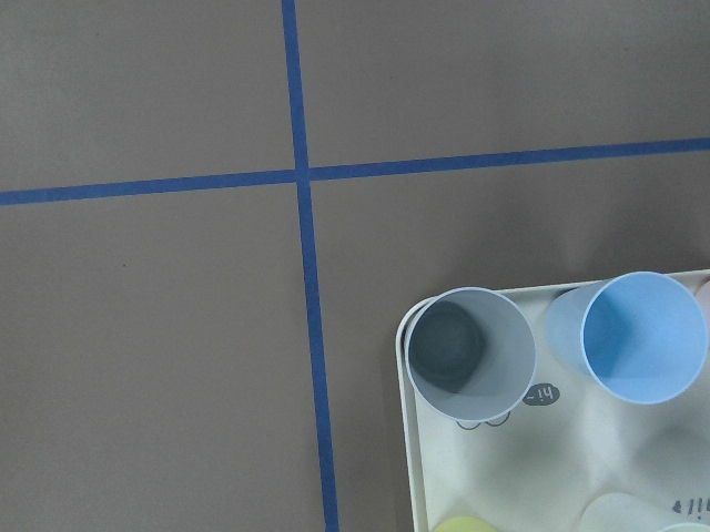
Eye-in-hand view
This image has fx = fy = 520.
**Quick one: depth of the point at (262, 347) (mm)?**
375

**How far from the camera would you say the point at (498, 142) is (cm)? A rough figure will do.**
39

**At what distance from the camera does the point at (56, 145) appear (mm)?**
379

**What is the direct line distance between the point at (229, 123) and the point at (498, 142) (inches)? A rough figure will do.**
8

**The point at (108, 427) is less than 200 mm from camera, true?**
Nope

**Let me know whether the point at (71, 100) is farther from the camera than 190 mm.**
Yep

